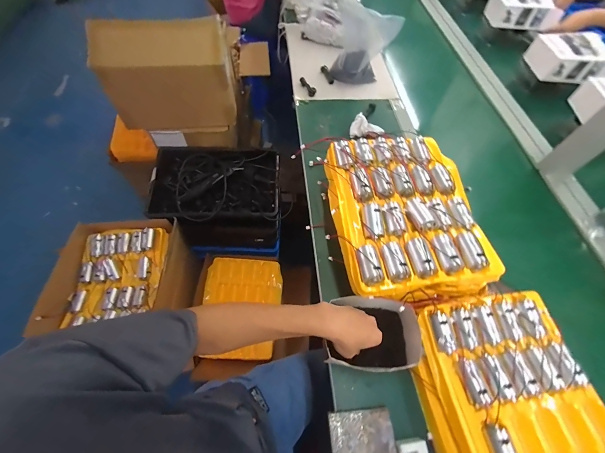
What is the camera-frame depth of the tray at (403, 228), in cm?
52.3
